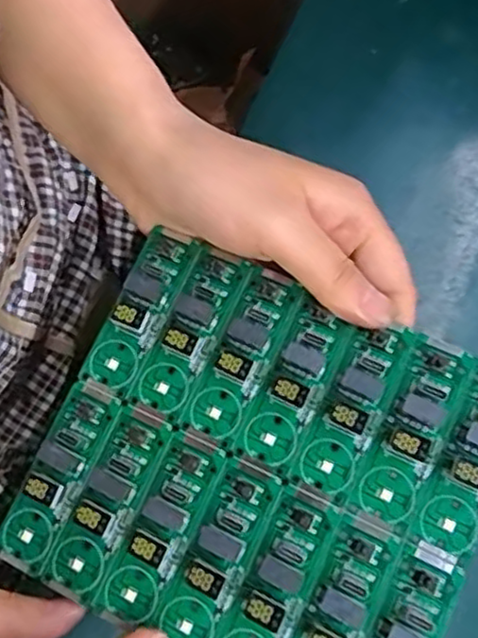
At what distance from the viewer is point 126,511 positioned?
9.63 inches

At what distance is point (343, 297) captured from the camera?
0.247 m

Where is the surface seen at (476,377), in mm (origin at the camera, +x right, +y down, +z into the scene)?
(82, 20, 247)

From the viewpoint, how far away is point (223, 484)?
245 millimetres

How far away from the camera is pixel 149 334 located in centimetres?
26.0

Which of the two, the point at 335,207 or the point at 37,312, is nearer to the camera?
the point at 335,207

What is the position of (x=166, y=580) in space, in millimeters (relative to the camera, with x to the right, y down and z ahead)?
(-25, 90, 238)

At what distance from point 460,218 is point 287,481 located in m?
0.167

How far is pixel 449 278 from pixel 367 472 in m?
0.129

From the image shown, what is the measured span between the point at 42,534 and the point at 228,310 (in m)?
0.106

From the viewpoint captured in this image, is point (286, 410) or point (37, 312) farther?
point (37, 312)

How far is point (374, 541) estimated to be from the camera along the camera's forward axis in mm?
237

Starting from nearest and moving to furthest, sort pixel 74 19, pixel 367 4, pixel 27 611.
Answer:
pixel 27 611
pixel 74 19
pixel 367 4

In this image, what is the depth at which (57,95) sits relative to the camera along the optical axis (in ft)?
0.898

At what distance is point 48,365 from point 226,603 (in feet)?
0.656

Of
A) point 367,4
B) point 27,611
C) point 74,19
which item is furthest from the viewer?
point 367,4

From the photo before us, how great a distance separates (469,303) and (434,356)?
95 mm

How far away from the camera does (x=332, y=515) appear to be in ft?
0.787

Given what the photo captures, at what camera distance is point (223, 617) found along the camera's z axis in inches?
9.23

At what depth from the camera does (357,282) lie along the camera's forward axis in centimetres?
24.9

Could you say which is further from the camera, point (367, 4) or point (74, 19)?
point (367, 4)

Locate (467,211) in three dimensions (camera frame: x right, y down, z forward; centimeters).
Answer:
(11.0, -5.3, 34.0)

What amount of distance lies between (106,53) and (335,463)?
0.581 feet
